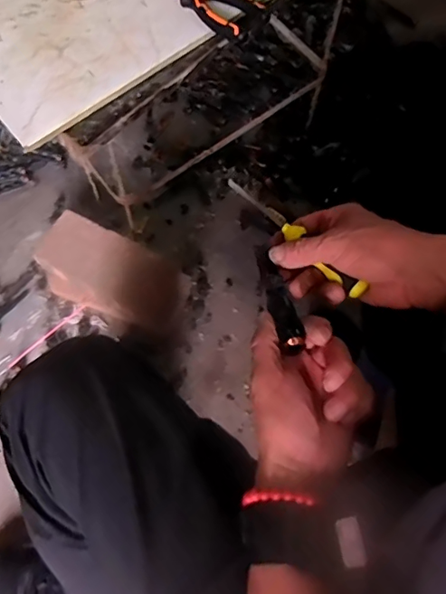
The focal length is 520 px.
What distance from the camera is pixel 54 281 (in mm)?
839

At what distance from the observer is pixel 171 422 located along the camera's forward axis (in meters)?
0.39

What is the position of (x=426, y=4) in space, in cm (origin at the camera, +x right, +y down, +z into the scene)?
(40.7, -58.7, 101.1)

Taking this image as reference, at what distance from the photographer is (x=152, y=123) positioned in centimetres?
95.8

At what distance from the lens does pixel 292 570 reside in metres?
0.32

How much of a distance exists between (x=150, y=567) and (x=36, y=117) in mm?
373

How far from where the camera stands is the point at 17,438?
397 millimetres

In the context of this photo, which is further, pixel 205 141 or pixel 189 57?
pixel 205 141

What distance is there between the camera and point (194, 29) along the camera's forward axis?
0.50 meters

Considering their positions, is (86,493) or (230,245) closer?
(86,493)

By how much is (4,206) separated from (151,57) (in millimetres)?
529

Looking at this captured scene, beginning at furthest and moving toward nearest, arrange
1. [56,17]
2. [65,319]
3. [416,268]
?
[65,319]
[56,17]
[416,268]

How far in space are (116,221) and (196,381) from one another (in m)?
0.31

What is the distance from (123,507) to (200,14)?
450mm

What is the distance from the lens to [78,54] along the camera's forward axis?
485 mm

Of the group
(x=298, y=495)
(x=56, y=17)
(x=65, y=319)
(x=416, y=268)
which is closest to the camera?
(x=298, y=495)

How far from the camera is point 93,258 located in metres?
0.78

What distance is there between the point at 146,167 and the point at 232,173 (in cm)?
16.2

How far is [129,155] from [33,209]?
202 millimetres

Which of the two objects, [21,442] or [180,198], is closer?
[21,442]

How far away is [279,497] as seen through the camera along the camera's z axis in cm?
33.6

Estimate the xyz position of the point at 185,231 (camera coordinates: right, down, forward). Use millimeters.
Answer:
(-66, -116, 905)

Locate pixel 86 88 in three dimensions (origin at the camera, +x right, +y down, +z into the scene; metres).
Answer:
(-0.129, -0.197, 0.464)
